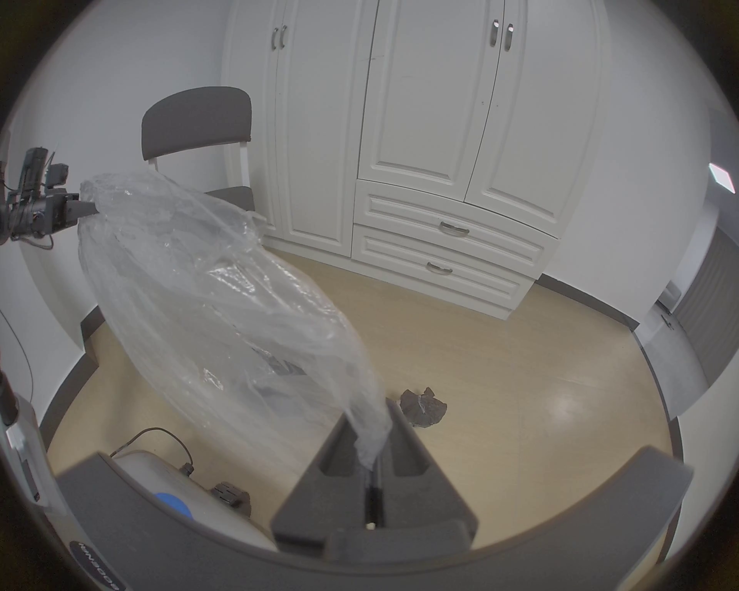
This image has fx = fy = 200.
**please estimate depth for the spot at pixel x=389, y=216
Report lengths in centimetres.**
73.5

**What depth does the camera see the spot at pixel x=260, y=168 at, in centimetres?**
77.8

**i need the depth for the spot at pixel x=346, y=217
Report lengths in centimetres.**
81.0

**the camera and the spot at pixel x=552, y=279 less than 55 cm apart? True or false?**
false

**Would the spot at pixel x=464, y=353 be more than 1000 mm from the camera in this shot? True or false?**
false

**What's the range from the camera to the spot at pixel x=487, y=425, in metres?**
0.486

